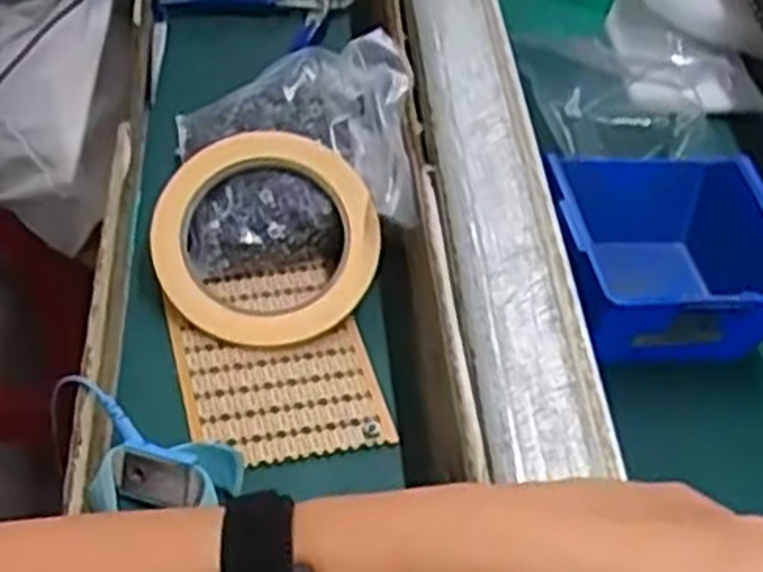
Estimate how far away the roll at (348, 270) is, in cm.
46.7
